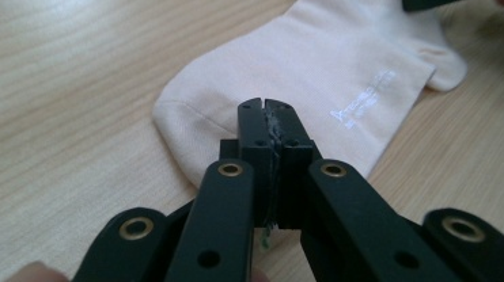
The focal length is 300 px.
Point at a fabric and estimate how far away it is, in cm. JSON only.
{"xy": [344, 58], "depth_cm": 15.5}
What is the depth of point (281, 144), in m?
0.080
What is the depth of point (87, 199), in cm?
9.7
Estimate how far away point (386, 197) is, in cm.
12.0
